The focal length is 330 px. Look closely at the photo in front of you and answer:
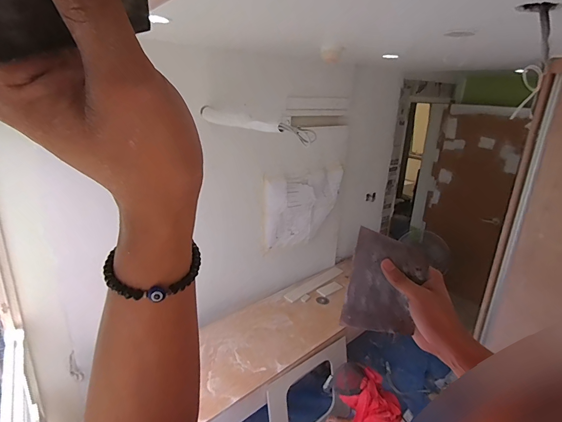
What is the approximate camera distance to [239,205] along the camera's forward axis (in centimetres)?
235.8

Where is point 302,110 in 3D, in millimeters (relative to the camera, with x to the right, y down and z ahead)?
(146, -691, 2278)

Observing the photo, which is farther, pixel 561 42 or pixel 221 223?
pixel 221 223

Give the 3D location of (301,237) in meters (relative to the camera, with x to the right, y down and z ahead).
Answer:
(0.156, 0.195, 2.506)

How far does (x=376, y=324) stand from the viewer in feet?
1.53

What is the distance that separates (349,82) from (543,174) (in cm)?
133.6

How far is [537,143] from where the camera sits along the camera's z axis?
1.59 meters

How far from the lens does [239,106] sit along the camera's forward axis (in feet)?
6.71

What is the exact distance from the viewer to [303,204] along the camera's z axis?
8.020ft

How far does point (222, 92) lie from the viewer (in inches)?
77.99

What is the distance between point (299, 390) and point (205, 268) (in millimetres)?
1058

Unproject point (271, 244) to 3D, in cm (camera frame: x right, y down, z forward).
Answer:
(-6.9, 24.3, 246.7)

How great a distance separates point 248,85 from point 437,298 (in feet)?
6.14

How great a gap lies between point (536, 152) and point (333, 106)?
1262mm

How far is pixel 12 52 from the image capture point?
0.12 metres

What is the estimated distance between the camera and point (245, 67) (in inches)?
77.21

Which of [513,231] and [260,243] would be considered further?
[260,243]

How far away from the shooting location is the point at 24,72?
0.392 ft

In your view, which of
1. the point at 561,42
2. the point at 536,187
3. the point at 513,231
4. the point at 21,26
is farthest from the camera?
the point at 513,231

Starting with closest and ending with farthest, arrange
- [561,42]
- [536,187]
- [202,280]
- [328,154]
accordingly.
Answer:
[561,42] < [536,187] < [202,280] < [328,154]

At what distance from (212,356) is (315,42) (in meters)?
1.93

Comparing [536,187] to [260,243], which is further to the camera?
[260,243]

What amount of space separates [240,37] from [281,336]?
5.877ft
